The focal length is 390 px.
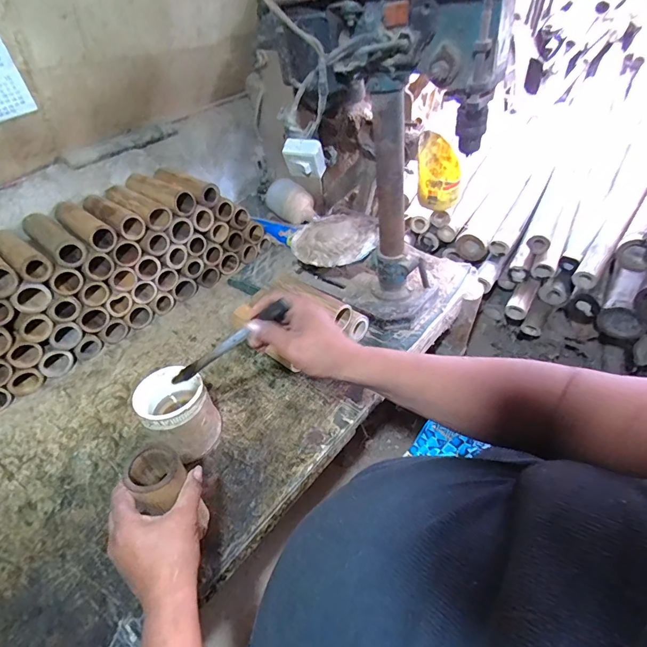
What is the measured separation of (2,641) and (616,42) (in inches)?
105.35

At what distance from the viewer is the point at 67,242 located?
678mm

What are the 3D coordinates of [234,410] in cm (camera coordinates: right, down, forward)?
(-15.2, 14.8, 67.1)

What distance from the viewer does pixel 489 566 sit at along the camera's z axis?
27.3 cm

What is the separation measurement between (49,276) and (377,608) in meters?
0.71

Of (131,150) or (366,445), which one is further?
(366,445)

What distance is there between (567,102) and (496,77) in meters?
1.78

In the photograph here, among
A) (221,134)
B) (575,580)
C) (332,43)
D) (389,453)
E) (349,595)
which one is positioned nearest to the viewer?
(575,580)

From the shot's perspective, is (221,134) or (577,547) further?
(221,134)

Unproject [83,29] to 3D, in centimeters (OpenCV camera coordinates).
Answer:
(-40.6, -49.8, 66.2)

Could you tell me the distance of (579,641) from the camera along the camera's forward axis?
0.680 feet

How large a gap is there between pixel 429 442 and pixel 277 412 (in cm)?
26.4

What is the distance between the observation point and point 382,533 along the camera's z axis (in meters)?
0.33

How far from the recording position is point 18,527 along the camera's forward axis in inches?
21.88

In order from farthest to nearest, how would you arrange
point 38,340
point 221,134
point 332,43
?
point 221,134, point 38,340, point 332,43

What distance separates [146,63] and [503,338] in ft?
3.50

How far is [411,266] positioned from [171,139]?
0.66 meters

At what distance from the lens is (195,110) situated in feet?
3.15

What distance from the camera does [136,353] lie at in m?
0.80

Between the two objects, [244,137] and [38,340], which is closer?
[38,340]

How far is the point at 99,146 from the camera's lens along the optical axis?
0.82 meters

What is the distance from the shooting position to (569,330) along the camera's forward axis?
1021 millimetres

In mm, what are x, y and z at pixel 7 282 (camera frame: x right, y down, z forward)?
(-513, -66, 634)
